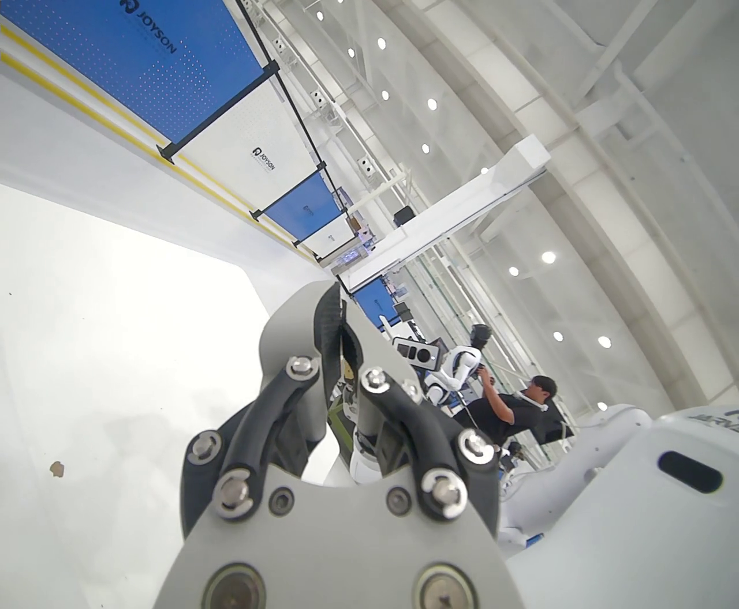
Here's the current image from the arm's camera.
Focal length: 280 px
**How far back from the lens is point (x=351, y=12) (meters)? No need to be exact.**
6.03 meters, roughly.

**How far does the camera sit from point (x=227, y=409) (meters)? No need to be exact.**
0.46 meters from the camera.

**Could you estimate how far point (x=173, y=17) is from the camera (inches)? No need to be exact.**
The camera is 56 inches from point (x=173, y=17).

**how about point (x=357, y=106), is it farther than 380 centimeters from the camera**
yes

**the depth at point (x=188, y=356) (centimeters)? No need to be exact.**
Roughly 44 centimeters.

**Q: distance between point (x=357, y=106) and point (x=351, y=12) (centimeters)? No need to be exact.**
It's about 199 centimeters.

